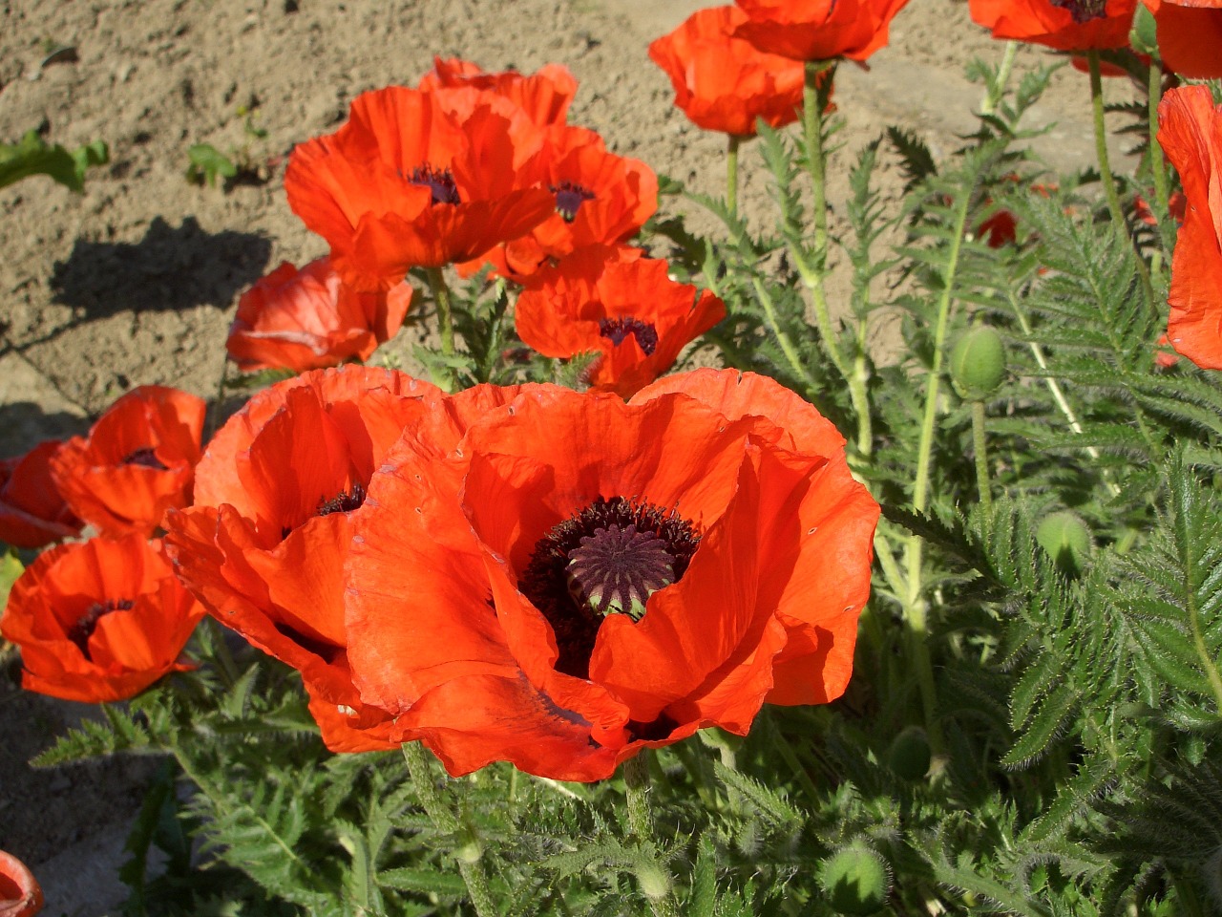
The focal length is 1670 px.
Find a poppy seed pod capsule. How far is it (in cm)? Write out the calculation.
Pixel: (978, 363)
Opposite edges: (972, 400), (985, 326)
Span in the image = √((985 − 972)² + (400 − 326)²) = 75 px
Real span ≈ 2.8 cm
Distance from the camera = focal length × real span / span in the image = 1670 × 2.8 / 75 = 62.3 cm
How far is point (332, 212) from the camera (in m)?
0.66
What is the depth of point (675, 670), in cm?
41.5
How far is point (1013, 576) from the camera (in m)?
0.53
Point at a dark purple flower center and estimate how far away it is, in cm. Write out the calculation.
Pixel: (603, 570)
Opposite edges: (548, 619), (673, 510)
Span in the image = √((673 − 548)² + (619 − 510)²) = 166 px
Real span ≈ 4.6 cm
Distance from the camera = focal length × real span / span in the image = 1670 × 4.6 / 166 = 46.3 cm
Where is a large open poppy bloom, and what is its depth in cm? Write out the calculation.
Pixel: (606, 571)
Opposite edges: (349, 623), (877, 512)
Span in the image = √((877 − 349)² + (623 − 512)²) = 540 px
Real span ≈ 14.0 cm
Distance from the camera = focal length × real span / span in the image = 1670 × 14.0 / 540 = 43.3 cm
